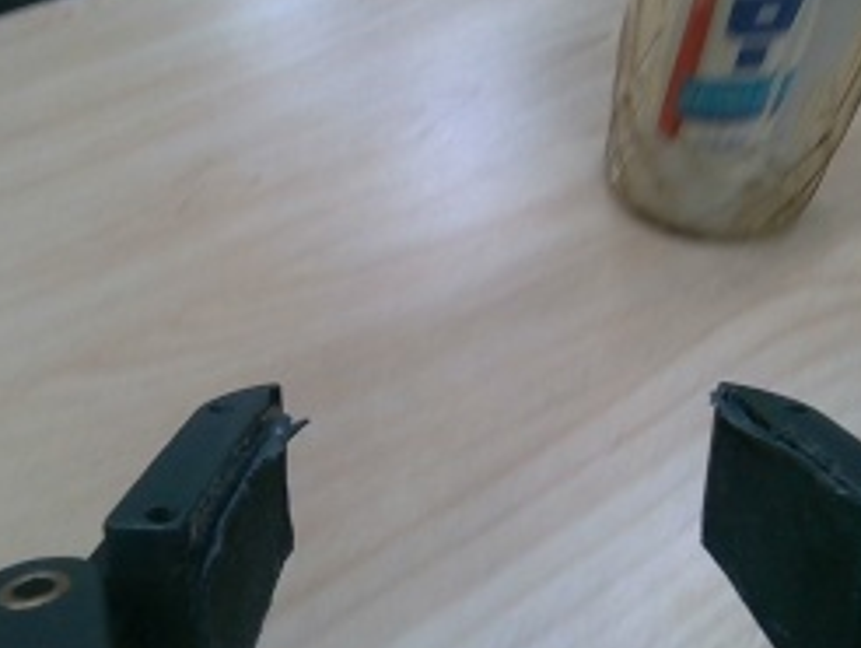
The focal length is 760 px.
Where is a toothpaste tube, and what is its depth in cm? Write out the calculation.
Position in the image: (750, 50)
Endpoints: (614, 106), (855, 106)
Size in pixels = 855 − 614 = 241 px
Actual size ≈ 6.8 cm
Depth = focal length × actual size ÷ size in pixels = 760 × 6.8 ÷ 241 = 21.4 cm
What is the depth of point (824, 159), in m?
0.233
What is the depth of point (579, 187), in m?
0.271
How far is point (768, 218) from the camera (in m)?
0.245
